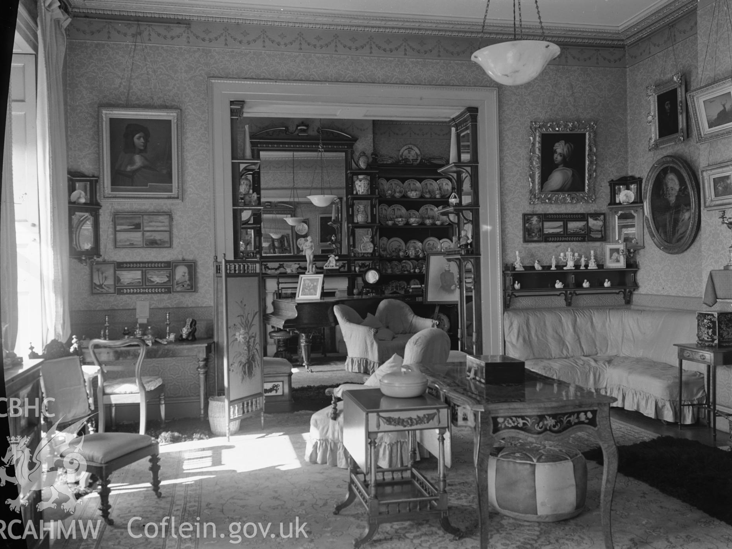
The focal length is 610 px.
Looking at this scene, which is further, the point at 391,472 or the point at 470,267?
the point at 470,267

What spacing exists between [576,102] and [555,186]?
119cm

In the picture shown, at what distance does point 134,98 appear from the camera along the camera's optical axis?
7.05 meters

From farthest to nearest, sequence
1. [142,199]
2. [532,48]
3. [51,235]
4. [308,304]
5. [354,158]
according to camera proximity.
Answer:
[354,158], [308,304], [142,199], [51,235], [532,48]

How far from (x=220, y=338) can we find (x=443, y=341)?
2916 millimetres

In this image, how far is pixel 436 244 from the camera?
11.9 m

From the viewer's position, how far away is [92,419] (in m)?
5.92

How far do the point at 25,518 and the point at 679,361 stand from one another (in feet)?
18.6

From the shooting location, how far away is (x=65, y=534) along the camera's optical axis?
153 inches

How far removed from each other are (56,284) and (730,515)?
587cm

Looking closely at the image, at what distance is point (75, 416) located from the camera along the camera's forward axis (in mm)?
4747

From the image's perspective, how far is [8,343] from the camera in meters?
4.20

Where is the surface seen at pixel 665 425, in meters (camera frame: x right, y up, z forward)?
(3.04, -1.54, 6.26)

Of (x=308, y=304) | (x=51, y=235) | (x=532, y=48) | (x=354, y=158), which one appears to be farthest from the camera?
(x=354, y=158)

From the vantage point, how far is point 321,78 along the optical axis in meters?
7.52

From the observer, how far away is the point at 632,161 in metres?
8.35

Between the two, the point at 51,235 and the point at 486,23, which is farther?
the point at 486,23

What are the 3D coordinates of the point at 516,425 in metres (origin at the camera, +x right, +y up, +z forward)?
(0.83, -0.83, 3.38)

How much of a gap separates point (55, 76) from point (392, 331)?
567 cm

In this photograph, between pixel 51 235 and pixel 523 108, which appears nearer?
pixel 51 235

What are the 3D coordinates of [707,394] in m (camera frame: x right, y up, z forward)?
(3.43, -1.21, 6.18)

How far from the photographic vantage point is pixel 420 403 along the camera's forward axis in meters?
3.71

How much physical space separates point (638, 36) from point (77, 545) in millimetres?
8332
